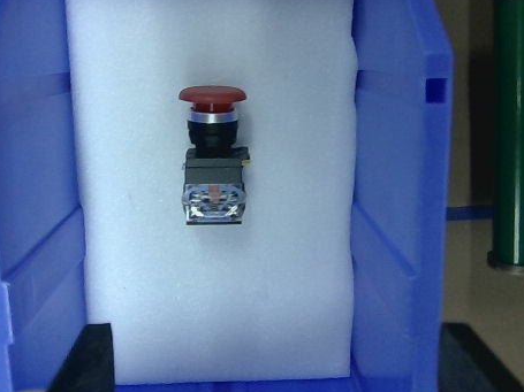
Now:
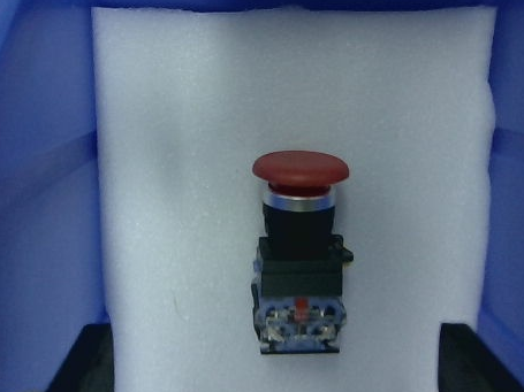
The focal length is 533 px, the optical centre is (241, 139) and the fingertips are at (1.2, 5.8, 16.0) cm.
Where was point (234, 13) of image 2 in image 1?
out of view
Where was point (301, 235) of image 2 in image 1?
[212, 140]
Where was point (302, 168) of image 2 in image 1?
[212, 92]
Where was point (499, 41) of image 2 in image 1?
[357, 7]
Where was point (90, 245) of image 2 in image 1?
[66, 152]
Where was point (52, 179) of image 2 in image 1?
[36, 95]
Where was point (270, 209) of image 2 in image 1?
[191, 123]
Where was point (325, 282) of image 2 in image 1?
[230, 173]
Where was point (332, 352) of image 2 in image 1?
[236, 223]
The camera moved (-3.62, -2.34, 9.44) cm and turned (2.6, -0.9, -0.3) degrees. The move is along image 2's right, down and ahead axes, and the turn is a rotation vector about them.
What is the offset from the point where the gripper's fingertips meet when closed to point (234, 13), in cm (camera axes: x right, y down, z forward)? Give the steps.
Same point in image 1: out of view, so can't triangulate
Depth ≈ 23.0 cm
Right of the camera = (x - centre x) · depth / focal length = (234 - 241) · 23.0 / 533 = -0.3 cm
Down from the camera = (y - centre y) · depth / focal length = (13 - 139) · 23.0 / 533 = -5.4 cm
From the fingertips = (right, down, depth) - fingertips = (-0.3, -5.4, 23.0) - (1.2, 5.8, 16.0) = (-1.5, -11.2, 7.0) cm
Is that point where the fingertips would close? no
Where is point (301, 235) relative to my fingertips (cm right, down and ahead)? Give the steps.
Same point in image 1: (212, 140)
Lens distortion: small
Corrected for the turn = (212, 140) rotated by (-2.6, 0.9, 0.3) degrees = (220, 164)
Shift in x = 220 - 301 = -81 px
Pixels from centre = 220 - 241 = -21 px
Depth = (focal length · move right - pixels from centre · move ahead) / shift = (533 · (-3.62) - (-21) · 9.44) / (-81) = (-1929.46 - (-198.24)) / (-81) = -1731.22 / (-81) = 21.4 cm
Right of the camera = (x - centre x) · depth / focal length = (301 - 241) · 21.4 / 533 = 2.4 cm
Down from the camera = (y - centre y) · depth / focal length = (235 - 139) · 21.4 / 533 = 3.9 cm
From the fingertips = (right, down, depth) - fingertips = (2.4, 3.9, 21.4) - (1.2, 5.8, 16.0) = (1.2, -1.9, 5.4) cm
Is that point where the fingertips would close? no
